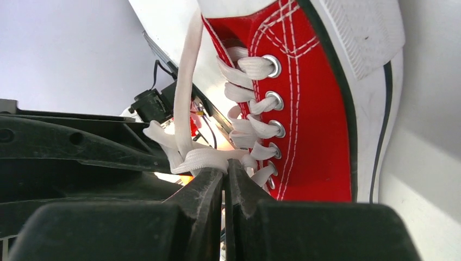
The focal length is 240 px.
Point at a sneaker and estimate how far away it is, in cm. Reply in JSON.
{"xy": [309, 51], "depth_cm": 8.5}
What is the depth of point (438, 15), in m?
0.07
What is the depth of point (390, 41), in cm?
8.3
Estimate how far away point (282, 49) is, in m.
0.09
